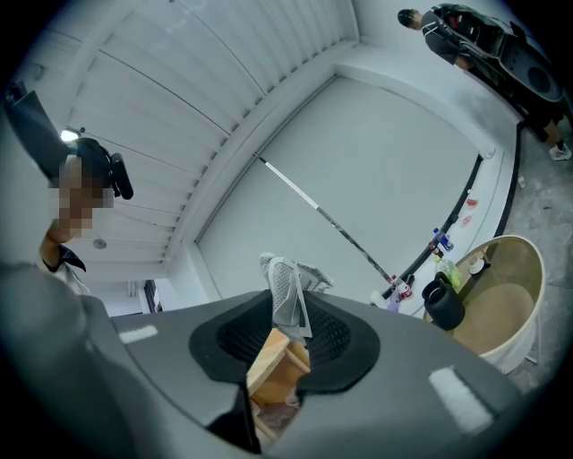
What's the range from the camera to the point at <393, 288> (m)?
0.88

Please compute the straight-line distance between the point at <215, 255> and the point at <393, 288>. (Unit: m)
2.15

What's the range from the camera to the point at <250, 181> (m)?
1.70

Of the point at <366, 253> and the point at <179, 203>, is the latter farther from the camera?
Yes.

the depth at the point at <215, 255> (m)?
1.83

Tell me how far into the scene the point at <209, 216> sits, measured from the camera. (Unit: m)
1.96

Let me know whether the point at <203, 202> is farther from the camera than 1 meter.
Yes.

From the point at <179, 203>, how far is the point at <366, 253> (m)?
2.53

